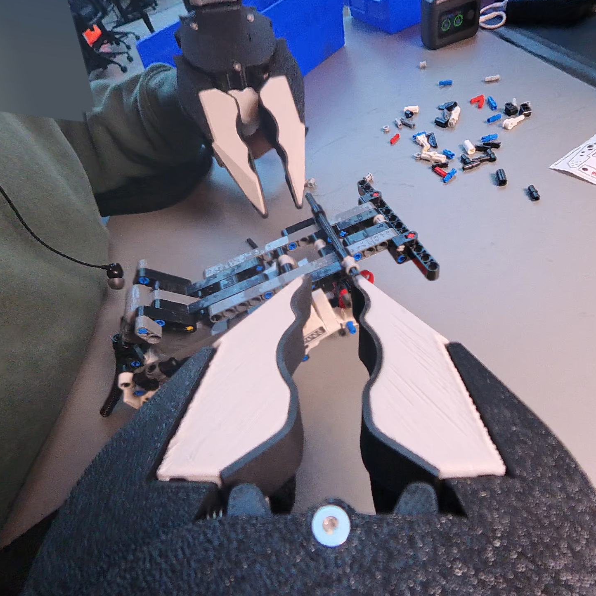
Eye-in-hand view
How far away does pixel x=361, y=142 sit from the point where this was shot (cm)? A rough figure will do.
Maybe 40 cm.
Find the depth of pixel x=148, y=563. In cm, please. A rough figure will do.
Maybe 5 cm.
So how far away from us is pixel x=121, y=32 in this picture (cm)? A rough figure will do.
Estimated at 463 cm.
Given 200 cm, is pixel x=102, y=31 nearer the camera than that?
no
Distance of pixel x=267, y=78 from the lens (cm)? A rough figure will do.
Looks like 28 cm.
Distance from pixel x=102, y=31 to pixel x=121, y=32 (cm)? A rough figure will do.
About 24 cm apart.
